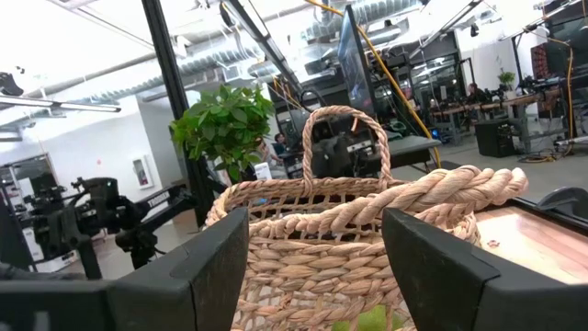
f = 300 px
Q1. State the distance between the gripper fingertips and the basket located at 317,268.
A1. Looks like 101mm.

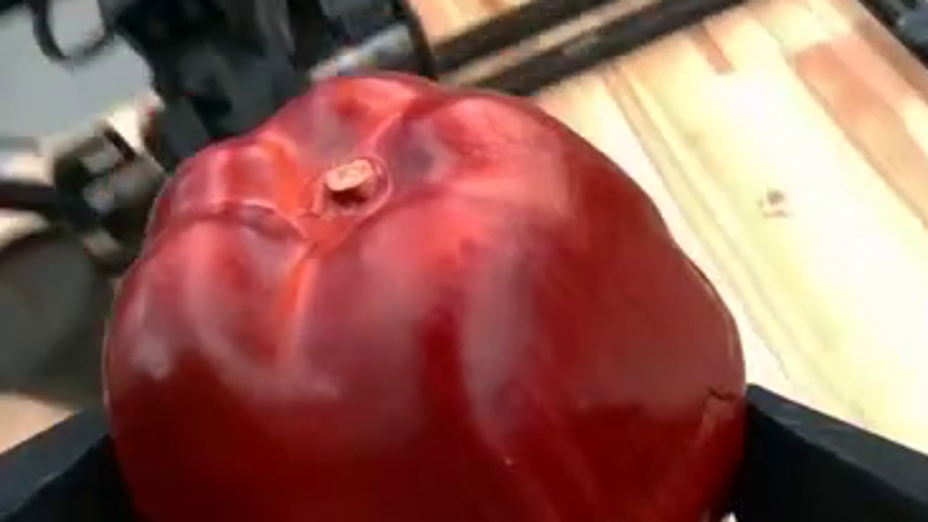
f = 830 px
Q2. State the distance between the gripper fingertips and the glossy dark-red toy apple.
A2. Looks like 38mm.

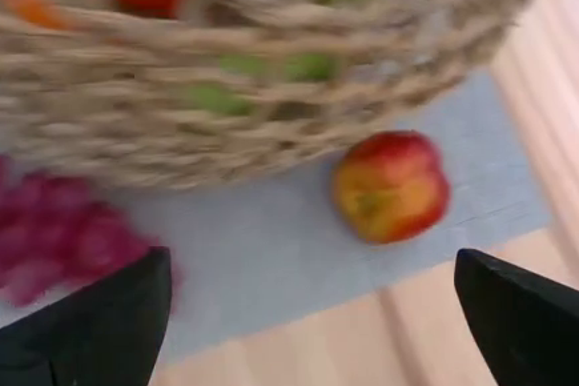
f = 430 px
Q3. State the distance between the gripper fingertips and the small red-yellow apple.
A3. Looks like 128mm.

